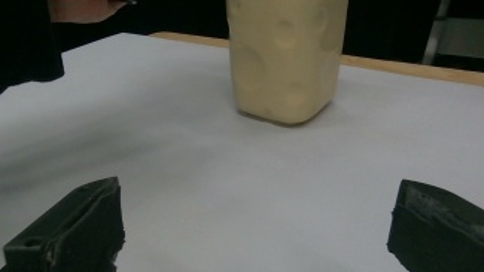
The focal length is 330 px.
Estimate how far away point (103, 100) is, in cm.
38.4
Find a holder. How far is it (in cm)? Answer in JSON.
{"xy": [286, 60], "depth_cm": 25.5}
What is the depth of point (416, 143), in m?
0.259
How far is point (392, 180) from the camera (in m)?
0.226
